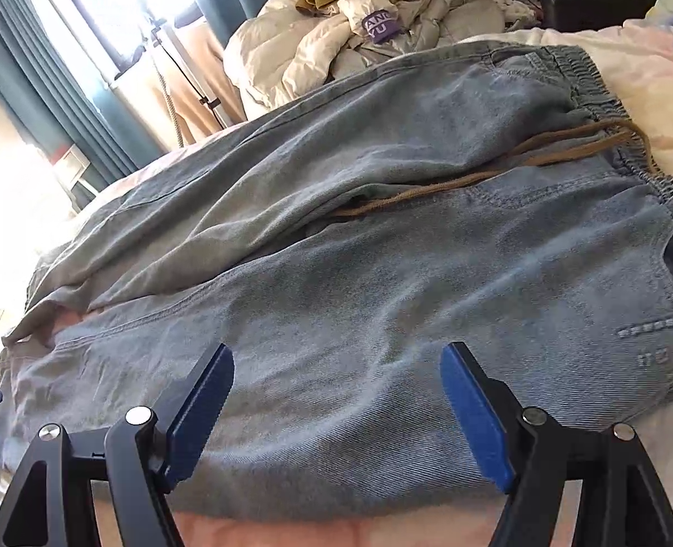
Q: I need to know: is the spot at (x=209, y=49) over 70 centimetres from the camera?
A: Yes
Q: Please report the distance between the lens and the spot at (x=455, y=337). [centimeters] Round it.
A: 19 centimetres
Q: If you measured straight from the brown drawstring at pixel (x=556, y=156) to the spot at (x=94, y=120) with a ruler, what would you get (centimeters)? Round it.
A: 185 centimetres
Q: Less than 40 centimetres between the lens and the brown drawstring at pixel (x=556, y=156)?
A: Yes
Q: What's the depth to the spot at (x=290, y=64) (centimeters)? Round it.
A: 83 centimetres
